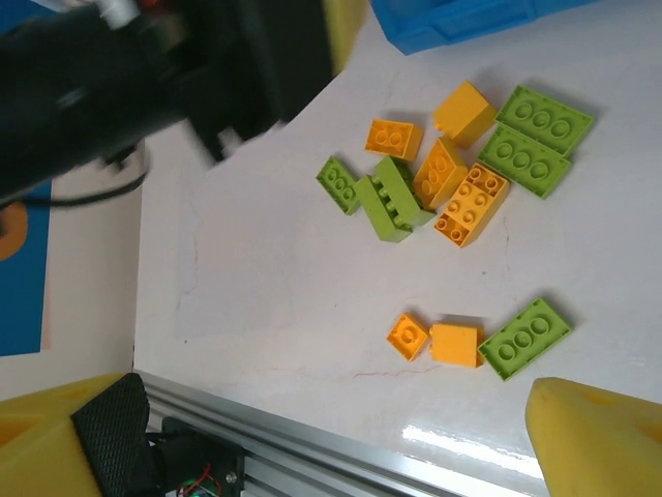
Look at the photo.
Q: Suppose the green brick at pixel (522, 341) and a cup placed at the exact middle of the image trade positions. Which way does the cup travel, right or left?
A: Right
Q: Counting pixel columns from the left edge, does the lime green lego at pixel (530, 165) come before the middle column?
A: No
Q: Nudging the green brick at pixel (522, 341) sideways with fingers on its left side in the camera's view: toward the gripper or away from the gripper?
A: Away from the gripper
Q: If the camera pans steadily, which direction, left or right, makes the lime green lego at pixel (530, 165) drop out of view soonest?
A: Left
